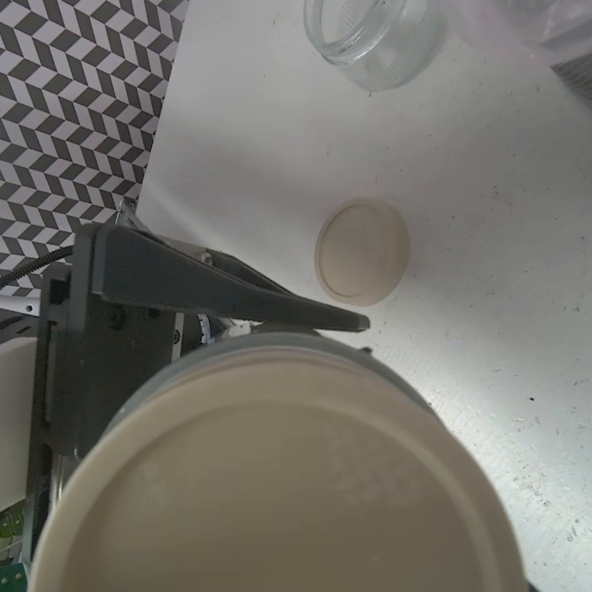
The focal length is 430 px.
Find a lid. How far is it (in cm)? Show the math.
Position in the image: (277, 550)
Edges: (44, 529), (511, 529)
Size in pixels = 511 - 44 = 467 px
True size ≈ 6.9 cm
Depth = focal length * true size / size in pixels = 430 * 6.9 / 467 = 6.4 cm
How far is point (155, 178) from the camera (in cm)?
60.0
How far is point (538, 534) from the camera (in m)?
0.258
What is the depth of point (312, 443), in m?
0.063
